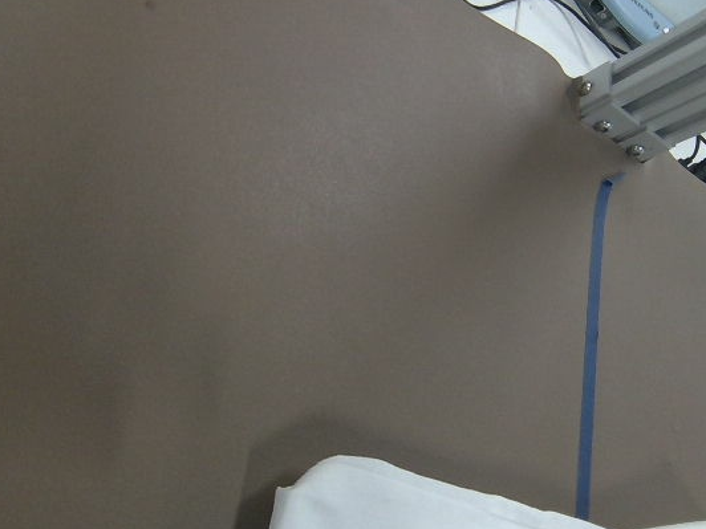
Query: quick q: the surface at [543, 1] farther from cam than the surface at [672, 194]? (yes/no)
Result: yes
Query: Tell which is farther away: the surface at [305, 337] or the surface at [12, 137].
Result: the surface at [305, 337]
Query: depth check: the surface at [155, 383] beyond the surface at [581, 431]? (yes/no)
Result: no
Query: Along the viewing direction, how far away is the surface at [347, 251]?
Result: 27.4 centimetres
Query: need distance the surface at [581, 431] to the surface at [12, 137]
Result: 29.7 centimetres
